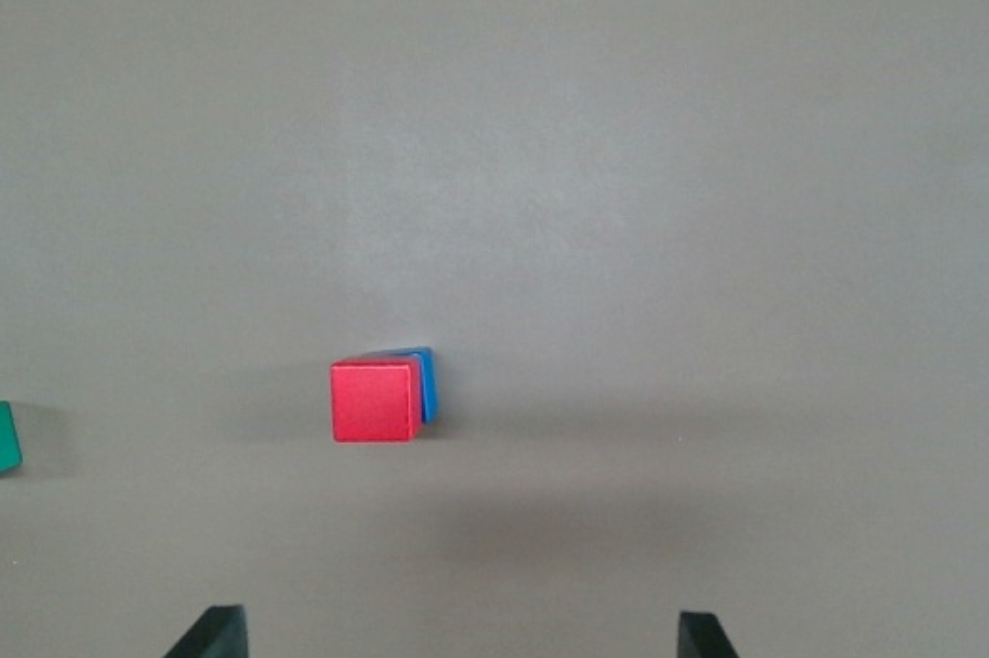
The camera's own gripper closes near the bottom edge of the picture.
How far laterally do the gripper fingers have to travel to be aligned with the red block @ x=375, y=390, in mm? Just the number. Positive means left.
73
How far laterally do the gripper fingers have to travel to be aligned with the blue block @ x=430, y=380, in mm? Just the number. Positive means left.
48
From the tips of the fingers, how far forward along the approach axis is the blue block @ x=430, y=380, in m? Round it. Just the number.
0.36
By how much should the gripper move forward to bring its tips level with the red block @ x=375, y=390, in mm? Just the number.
284
